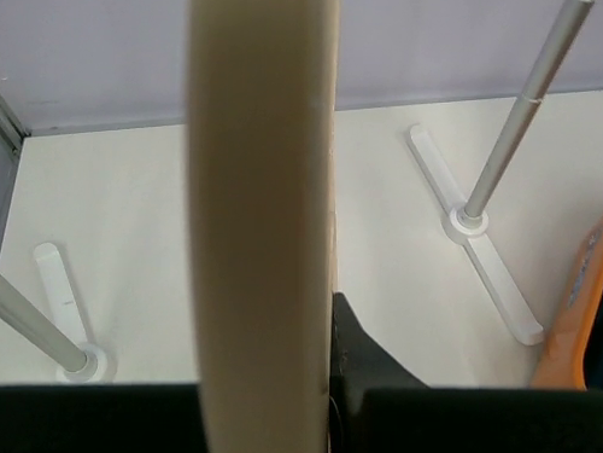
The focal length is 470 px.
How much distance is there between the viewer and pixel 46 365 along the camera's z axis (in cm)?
55.8

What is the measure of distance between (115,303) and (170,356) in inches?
4.12

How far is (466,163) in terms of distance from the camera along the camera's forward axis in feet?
2.392

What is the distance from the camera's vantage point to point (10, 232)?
66.0 cm

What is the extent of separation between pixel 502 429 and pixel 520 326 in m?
0.604

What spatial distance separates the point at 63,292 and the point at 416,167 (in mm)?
521

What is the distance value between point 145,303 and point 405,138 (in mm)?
464

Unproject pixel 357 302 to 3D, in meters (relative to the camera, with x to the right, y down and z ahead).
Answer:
(0.073, 0.098, 0.602)

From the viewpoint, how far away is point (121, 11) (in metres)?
0.628

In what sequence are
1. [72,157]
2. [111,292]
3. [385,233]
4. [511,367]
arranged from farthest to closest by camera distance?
[72,157] > [385,233] > [111,292] > [511,367]

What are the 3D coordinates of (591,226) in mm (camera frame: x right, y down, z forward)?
(427, 0, 665)

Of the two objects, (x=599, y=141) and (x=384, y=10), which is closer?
(x=384, y=10)

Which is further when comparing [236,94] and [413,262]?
[413,262]

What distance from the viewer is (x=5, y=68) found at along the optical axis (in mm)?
678

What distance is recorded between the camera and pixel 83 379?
0.525m

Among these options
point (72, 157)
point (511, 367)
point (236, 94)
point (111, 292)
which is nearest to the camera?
point (236, 94)

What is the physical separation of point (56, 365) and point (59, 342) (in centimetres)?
11.3

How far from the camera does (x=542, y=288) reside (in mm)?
613

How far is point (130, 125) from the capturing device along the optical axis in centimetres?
77.2

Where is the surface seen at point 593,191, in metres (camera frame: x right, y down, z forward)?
(0.452, -0.054, 0.700)

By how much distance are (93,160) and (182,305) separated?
28.8 cm

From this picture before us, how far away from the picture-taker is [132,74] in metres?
0.711

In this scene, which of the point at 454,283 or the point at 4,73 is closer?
the point at 454,283
